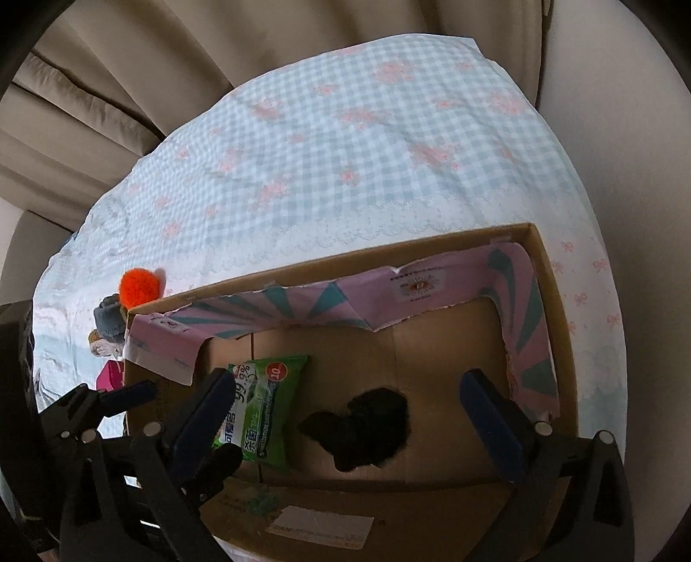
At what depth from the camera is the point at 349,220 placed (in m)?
0.24

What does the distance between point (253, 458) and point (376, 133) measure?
1.103 ft

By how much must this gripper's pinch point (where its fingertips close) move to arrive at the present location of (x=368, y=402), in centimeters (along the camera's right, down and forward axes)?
(1.5, 4.2, 5.1)

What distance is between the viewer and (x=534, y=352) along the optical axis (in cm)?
10.2

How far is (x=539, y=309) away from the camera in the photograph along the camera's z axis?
0.09 metres

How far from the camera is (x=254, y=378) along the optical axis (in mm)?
192

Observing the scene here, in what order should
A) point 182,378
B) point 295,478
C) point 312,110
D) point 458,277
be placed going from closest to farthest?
point 458,277, point 295,478, point 182,378, point 312,110

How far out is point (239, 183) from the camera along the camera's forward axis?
0.31 metres

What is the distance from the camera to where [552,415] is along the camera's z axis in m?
0.08

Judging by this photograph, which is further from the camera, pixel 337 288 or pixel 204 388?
pixel 337 288

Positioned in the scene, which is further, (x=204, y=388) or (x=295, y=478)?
(x=295, y=478)

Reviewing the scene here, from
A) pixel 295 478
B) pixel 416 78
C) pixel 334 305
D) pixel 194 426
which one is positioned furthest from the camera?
pixel 416 78

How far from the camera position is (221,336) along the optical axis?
0.768ft

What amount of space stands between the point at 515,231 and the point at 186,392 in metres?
0.30

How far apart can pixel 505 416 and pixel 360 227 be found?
19.8 cm

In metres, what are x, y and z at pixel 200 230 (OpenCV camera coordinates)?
(-0.197, -0.085, 0.312)

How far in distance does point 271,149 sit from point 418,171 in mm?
198

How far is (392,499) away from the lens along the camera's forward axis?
14.7 cm

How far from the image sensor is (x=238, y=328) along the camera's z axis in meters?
0.21

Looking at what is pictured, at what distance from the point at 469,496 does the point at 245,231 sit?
326 mm

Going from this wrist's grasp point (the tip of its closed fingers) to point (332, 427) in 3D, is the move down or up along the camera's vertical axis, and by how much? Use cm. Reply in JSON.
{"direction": "down", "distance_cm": 6.3}

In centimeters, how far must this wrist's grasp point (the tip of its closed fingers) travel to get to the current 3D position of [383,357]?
6.8

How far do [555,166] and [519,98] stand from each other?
0.12 metres

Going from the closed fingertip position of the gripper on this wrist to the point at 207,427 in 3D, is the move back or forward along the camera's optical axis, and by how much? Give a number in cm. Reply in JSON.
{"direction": "back", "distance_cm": 5.4}

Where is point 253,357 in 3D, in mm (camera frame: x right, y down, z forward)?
(-84, 58, 227)

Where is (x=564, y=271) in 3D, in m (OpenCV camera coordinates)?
(0.176, -0.018, 0.160)

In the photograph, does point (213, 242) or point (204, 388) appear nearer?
point (204, 388)
